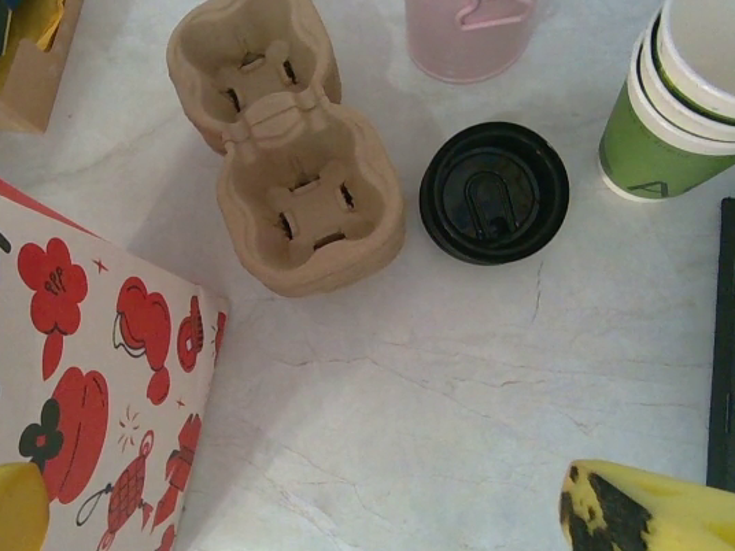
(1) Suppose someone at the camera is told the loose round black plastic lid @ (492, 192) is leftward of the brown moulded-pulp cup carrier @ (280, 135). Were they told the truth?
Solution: no
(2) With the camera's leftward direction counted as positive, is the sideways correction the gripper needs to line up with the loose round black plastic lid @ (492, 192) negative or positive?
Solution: negative
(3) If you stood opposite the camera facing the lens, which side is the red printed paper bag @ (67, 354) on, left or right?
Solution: right
